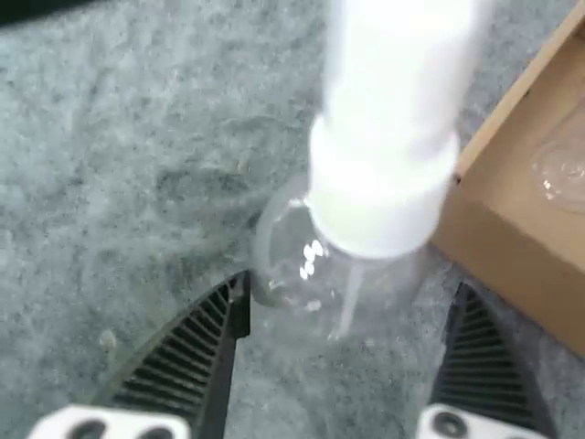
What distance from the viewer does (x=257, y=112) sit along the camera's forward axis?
8.35 inches

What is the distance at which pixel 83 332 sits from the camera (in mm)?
174

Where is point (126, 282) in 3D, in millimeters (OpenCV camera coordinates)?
(-77, 27, 182)

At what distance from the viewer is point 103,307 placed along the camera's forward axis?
178 mm

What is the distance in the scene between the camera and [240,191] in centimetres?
19.6

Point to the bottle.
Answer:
[306,269]

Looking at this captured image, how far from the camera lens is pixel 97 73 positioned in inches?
8.64

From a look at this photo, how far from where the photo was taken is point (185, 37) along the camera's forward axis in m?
0.229

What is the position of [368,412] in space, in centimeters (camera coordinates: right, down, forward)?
(2.7, 7.7, 16.5)

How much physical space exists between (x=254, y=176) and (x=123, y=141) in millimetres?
69

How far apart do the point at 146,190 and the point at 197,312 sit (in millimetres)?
105

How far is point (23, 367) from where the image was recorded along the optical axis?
0.169 meters

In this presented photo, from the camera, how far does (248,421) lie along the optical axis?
162mm

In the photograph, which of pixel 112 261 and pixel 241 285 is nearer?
pixel 241 285

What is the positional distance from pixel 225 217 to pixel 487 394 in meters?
0.134

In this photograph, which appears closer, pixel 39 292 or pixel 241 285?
pixel 241 285

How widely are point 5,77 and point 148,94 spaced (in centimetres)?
8.1
